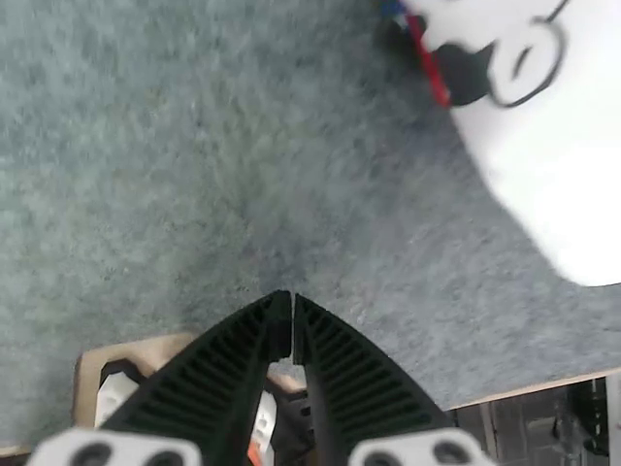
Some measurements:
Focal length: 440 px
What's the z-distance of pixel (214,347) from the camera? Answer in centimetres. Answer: The camera is 10.5 centimetres from pixel (214,347).
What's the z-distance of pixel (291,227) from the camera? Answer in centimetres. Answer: The camera is 22.3 centimetres from pixel (291,227).
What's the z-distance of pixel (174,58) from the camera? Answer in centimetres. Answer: The camera is 19.6 centimetres from pixel (174,58).
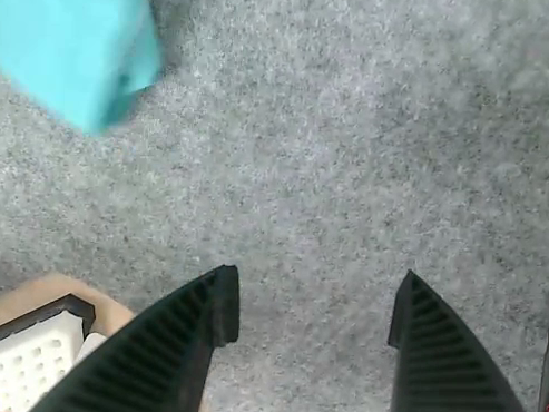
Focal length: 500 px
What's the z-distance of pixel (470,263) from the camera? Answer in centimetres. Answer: The camera is 23.0 centimetres from pixel (470,263).
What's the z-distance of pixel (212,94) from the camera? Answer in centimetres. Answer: The camera is 19.9 centimetres from pixel (212,94).
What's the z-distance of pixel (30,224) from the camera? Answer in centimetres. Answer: The camera is 22.4 centimetres from pixel (30,224).
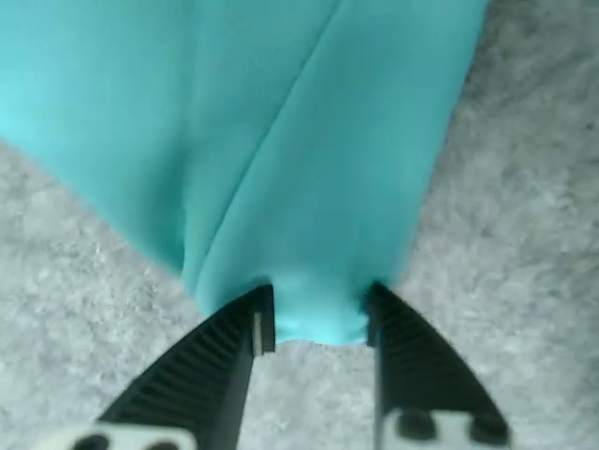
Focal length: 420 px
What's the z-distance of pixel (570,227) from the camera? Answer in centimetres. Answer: The camera is 11.0 centimetres from pixel (570,227).
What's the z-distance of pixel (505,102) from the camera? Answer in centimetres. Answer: The camera is 10.2 centimetres from pixel (505,102).
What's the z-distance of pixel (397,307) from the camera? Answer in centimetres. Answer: The camera is 10.9 centimetres from pixel (397,307).
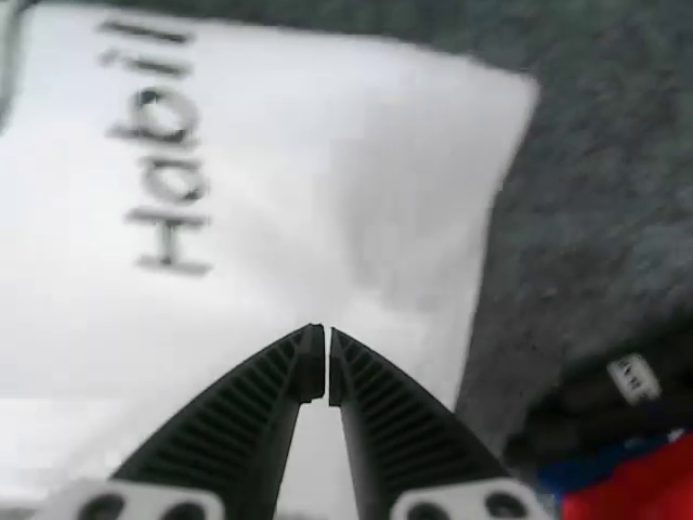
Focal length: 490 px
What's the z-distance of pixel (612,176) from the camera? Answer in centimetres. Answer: The camera is 13.1 centimetres from pixel (612,176).
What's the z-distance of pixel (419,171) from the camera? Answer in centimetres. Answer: The camera is 13.6 centimetres from pixel (419,171).
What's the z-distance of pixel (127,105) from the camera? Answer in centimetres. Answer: The camera is 13.2 centimetres from pixel (127,105).
